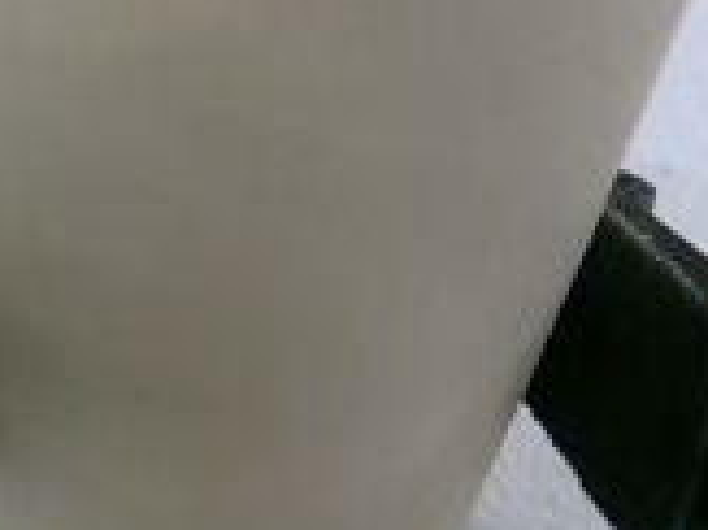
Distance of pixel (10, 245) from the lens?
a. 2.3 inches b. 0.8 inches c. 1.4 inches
a
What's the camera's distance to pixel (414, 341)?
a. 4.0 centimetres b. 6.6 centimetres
b
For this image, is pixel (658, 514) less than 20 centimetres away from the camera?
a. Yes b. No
a
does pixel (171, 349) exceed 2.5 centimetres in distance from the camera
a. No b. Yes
b
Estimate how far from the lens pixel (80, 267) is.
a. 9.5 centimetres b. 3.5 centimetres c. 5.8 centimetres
c
